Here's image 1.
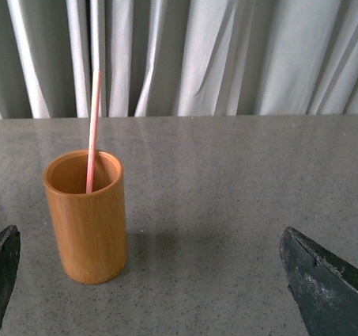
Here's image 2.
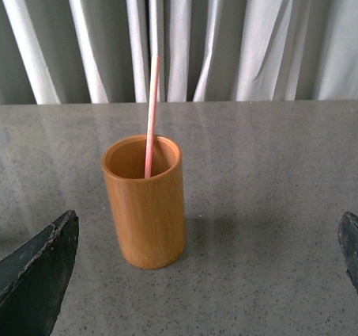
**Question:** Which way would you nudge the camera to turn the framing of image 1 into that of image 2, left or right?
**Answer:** left

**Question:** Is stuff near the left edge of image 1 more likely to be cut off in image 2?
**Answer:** no

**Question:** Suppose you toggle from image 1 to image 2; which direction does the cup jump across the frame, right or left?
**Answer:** right

